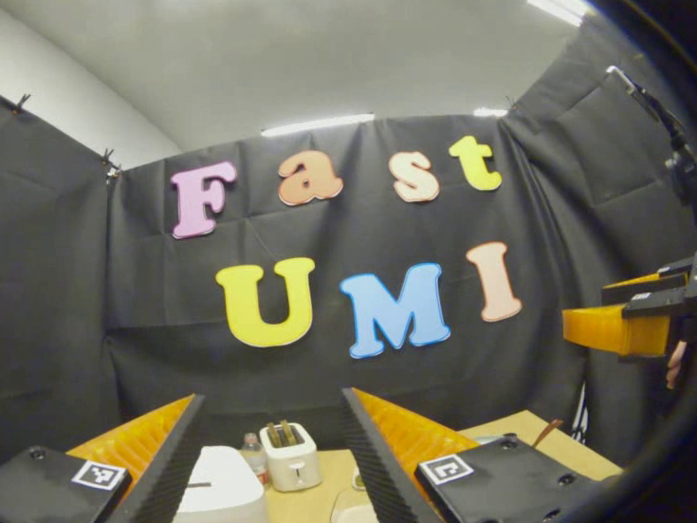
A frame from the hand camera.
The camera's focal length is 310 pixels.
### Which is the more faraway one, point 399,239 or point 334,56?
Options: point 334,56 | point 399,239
point 334,56

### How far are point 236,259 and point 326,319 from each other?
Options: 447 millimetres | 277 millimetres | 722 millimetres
447 millimetres

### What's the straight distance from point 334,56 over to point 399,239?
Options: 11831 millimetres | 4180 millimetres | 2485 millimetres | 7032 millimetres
2485 millimetres

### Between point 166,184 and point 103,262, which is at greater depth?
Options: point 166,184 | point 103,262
point 166,184

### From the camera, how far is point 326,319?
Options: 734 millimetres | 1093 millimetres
1093 millimetres

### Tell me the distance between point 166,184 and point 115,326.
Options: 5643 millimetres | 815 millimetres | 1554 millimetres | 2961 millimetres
815 millimetres

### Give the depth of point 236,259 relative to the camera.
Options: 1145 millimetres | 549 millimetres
1145 millimetres

